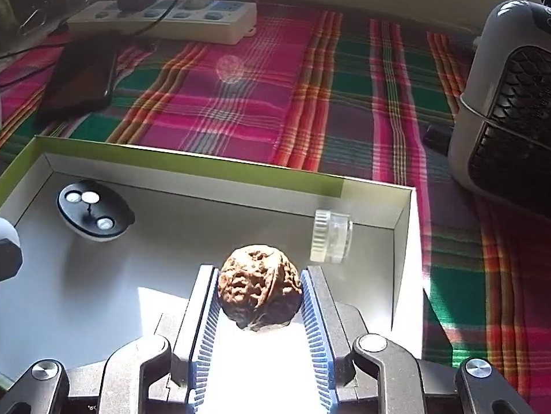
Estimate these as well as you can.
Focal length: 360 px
> Jaw opening for the walnut? No need to be exact. Tell me briefly.
Close to 0.03m.
> I'd like to know which is nearer the camera: the walnut or the plaid cloth. Tell me briefly.
The walnut is nearer the lens.
